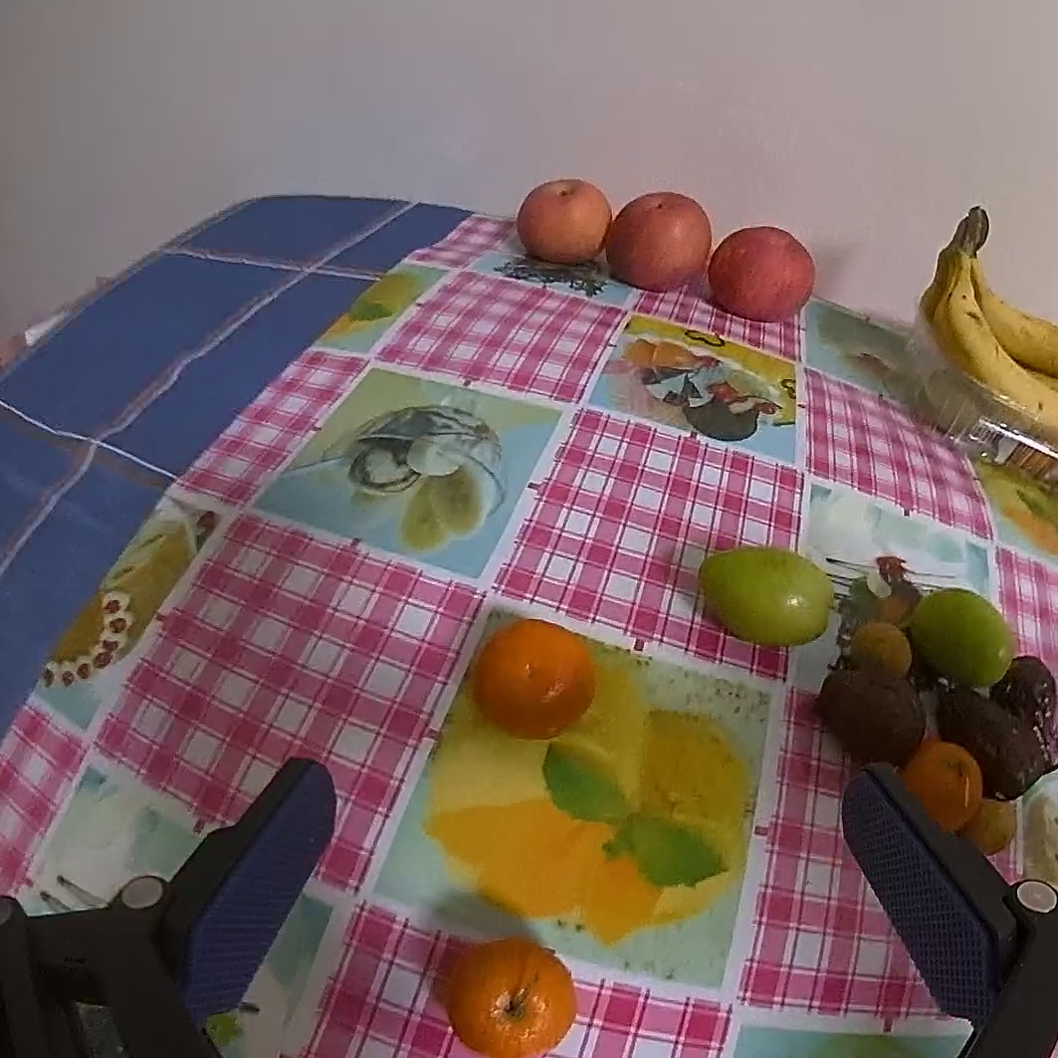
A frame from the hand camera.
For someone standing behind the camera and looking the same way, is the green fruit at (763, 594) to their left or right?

right

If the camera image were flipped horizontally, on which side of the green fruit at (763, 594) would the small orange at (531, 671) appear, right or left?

right

